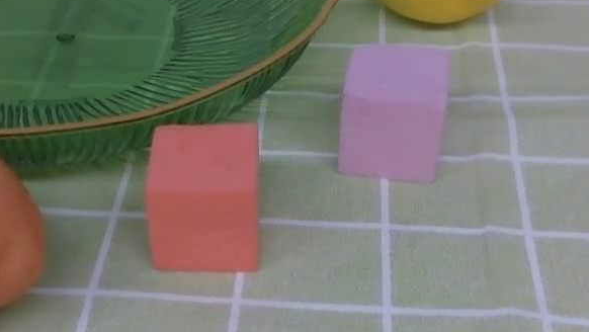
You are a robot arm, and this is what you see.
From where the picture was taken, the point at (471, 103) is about 37.5 cm away.
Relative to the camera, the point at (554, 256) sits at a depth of 30.5 cm.
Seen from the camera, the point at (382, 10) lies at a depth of 43.7 cm.
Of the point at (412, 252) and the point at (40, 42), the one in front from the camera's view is the point at (412, 252).
